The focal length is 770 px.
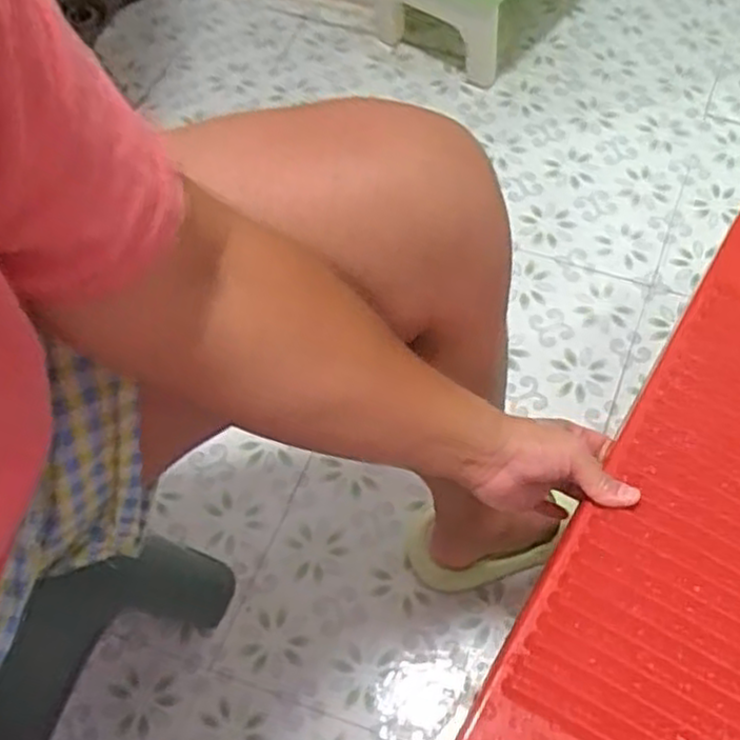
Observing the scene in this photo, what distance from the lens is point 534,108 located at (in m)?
1.140

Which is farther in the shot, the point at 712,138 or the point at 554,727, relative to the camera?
the point at 712,138

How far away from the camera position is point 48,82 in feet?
0.873

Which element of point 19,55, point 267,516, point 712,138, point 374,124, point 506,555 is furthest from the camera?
point 712,138

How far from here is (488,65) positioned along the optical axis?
1.181 m

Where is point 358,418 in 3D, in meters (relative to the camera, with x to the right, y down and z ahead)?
(-0.005, 0.028, 0.422)

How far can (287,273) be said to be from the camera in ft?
1.237

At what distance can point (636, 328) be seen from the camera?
916mm

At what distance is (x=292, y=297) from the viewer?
37.7 centimetres

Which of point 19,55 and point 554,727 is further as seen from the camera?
point 554,727

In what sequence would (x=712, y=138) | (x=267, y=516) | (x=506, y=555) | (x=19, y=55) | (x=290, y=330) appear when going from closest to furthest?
1. (x=19, y=55)
2. (x=290, y=330)
3. (x=506, y=555)
4. (x=267, y=516)
5. (x=712, y=138)

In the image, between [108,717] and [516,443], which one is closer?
[516,443]

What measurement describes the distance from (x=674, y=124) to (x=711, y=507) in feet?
2.501

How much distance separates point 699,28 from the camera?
1.168 meters

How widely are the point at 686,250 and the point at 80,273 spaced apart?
0.844 metres

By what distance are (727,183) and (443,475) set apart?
751 millimetres

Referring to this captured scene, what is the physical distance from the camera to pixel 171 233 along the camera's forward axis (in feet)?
1.055

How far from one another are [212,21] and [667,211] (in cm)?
77.6

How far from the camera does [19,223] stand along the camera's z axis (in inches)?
10.39

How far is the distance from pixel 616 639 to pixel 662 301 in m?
0.572

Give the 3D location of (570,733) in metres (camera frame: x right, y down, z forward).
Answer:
(0.119, 0.219, 0.427)

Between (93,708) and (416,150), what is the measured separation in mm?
646

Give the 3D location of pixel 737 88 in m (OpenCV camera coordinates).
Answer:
(0.522, -0.393, 1.102)
